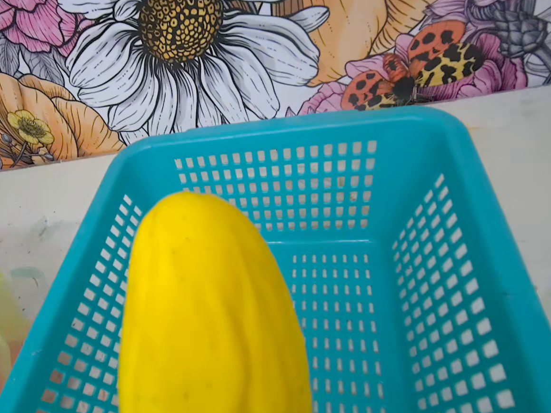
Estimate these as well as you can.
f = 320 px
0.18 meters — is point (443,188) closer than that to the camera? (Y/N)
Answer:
N.
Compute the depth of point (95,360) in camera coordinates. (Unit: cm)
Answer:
19.3 centimeters.
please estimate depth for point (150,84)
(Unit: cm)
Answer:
42.7 centimeters.
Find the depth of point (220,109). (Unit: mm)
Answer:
457 millimeters.
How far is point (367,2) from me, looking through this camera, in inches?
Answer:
15.1 inches.
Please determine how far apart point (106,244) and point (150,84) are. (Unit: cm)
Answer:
27.1 centimeters.
